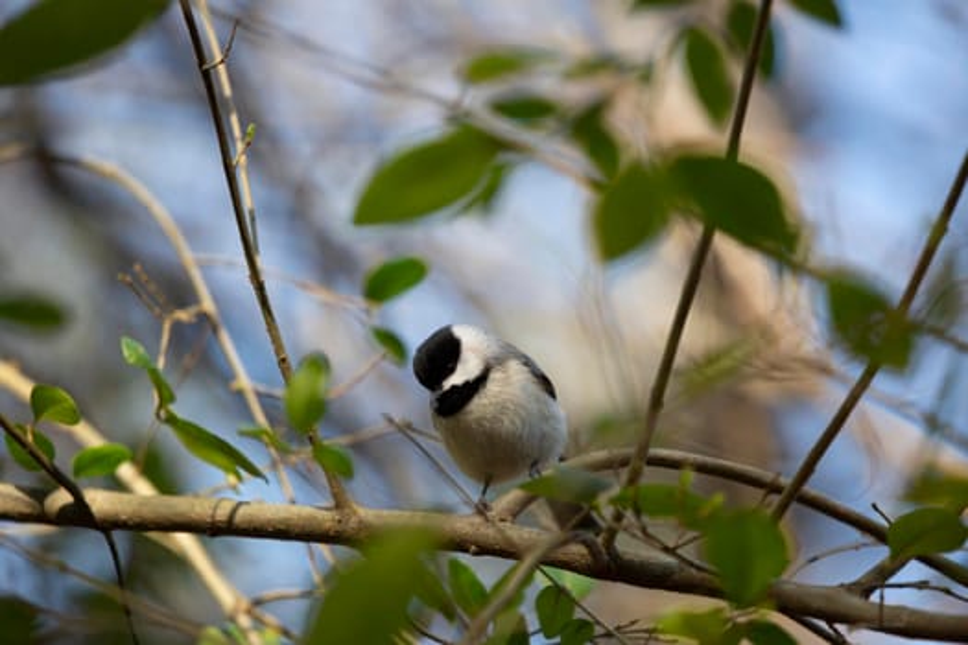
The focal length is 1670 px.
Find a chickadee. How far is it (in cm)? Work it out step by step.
Position in the image: (489, 404)
Endpoints: (434, 332), (539, 472)
Size in the image = √((539 - 434)² + (472 - 332)²) = 175 px
Real size ≈ 7.0 cm
Distance = focal length × real size / size in the image = 1670 × 7.0 / 175 = 66.8 cm
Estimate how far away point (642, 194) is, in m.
0.327
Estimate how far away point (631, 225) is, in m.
0.327
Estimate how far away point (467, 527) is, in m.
0.460
